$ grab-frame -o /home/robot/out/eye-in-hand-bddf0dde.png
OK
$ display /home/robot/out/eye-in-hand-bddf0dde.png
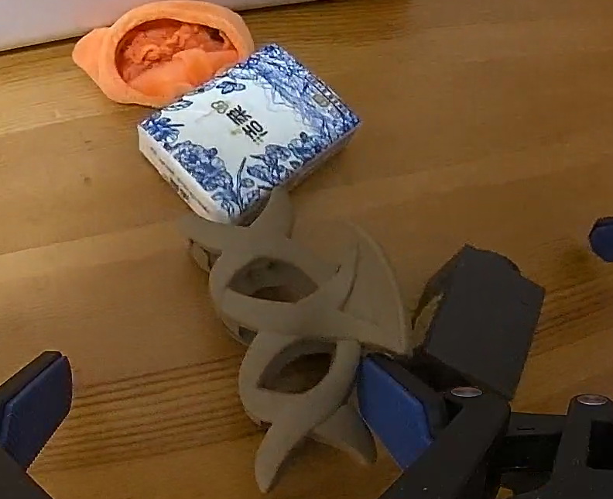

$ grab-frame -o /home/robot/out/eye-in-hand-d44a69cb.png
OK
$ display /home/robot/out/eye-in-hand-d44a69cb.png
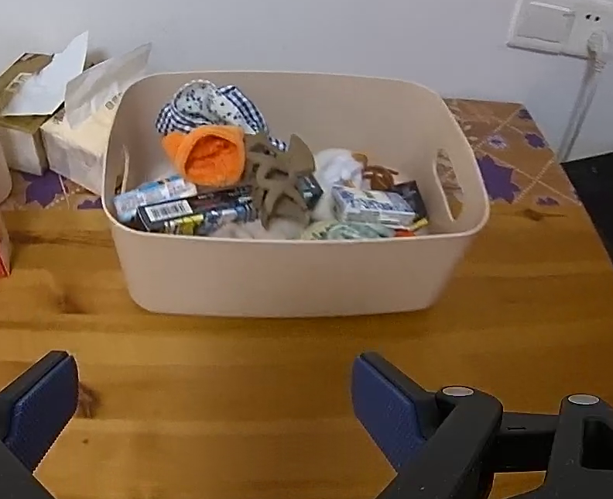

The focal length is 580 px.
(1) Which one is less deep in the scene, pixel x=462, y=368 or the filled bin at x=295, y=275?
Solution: The filled bin at x=295, y=275, by the look of it.
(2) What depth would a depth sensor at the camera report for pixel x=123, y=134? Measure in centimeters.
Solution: Roughly 46.4 centimetres from the viewpoint.
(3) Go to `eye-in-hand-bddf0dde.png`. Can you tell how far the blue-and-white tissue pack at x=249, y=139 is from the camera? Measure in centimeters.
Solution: Close to 18.2 centimetres.
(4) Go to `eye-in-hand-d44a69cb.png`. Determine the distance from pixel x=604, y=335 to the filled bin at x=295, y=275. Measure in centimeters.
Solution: It comes to 33.1 centimetres.
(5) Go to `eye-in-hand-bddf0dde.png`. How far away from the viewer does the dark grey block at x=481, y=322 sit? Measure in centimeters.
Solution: Roughly 16.3 centimetres from the viewpoint.
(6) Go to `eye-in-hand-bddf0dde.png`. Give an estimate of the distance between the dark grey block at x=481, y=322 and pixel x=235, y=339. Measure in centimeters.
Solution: roughly 7.5 centimetres
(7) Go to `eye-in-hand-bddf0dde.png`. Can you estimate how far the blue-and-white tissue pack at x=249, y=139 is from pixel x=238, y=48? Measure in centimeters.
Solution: Somewhere around 4.4 centimetres.
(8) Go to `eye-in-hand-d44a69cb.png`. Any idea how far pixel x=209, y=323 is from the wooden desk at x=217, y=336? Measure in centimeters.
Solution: Best guess: 1.3 centimetres.
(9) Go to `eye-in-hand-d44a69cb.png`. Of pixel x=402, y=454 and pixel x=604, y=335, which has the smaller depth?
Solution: It's pixel x=402, y=454.
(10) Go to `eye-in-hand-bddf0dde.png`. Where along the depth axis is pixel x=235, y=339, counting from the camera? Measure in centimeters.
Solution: 17.8 centimetres, roughly.
